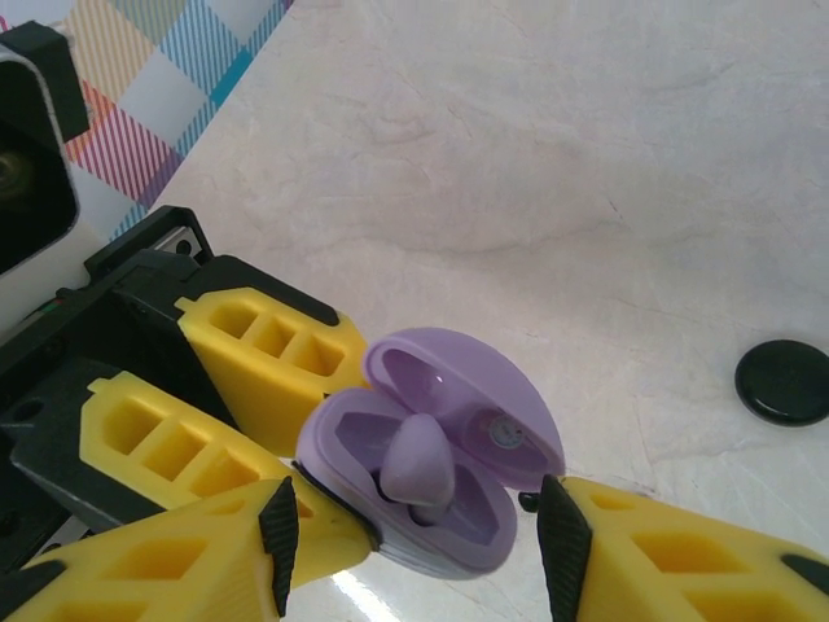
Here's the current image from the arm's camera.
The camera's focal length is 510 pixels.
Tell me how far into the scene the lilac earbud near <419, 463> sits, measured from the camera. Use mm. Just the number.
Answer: 95
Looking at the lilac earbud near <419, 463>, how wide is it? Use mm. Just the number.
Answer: 15
